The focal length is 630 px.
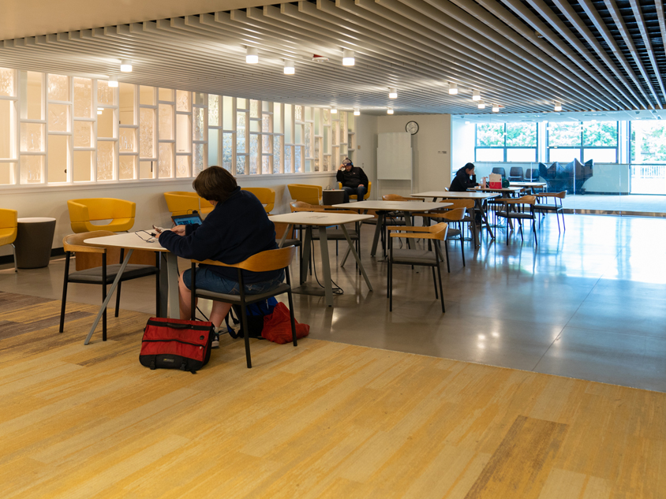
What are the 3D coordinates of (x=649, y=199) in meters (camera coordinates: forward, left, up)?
(16.91, -8.49, 1.36)

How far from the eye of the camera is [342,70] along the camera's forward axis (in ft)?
31.5

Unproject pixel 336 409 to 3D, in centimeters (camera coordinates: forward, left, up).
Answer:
(362, -2, -92)

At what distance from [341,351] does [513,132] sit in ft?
52.7

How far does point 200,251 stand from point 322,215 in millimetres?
2748

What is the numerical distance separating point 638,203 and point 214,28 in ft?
46.5

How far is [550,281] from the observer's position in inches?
292

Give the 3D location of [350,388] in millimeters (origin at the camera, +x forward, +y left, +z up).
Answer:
(3956, -112, -874)

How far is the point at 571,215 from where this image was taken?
17021mm

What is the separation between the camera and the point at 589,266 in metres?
8.55

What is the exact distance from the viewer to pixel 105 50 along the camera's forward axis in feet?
25.8

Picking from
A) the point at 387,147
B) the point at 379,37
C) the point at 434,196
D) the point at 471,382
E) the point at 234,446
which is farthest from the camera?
the point at 387,147

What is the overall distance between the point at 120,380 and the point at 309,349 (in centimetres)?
139

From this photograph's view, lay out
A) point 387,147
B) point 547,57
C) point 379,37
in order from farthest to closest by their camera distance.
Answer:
point 387,147 → point 547,57 → point 379,37

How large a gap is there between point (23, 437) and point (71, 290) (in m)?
4.04

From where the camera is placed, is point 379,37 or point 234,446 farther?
point 379,37

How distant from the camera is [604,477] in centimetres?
283

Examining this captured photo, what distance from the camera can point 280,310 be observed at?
5063 millimetres

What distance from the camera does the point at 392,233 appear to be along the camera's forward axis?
645 cm

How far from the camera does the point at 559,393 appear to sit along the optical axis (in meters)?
3.84

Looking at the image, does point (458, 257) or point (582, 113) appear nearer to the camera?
point (458, 257)

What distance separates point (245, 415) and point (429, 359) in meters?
1.53
